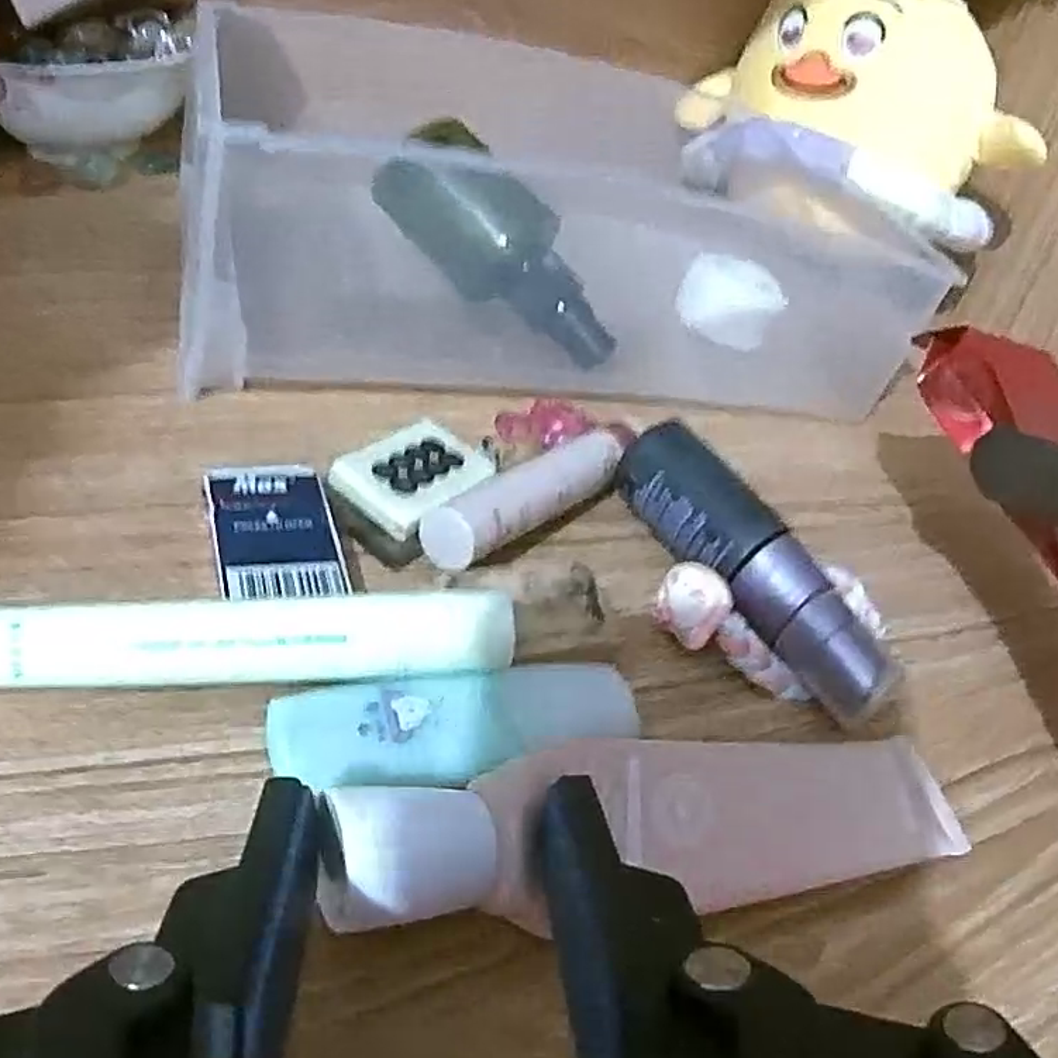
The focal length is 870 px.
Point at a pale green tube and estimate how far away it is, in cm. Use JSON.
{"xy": [237, 641], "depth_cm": 15.4}
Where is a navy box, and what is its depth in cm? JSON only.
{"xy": [279, 529], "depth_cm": 19.1}
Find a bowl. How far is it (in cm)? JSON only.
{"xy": [82, 99], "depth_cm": 27.7}
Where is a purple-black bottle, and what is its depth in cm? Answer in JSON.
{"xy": [758, 564], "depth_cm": 19.4}
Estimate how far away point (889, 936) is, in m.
0.159
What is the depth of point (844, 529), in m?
0.256
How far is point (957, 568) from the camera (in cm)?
25.7
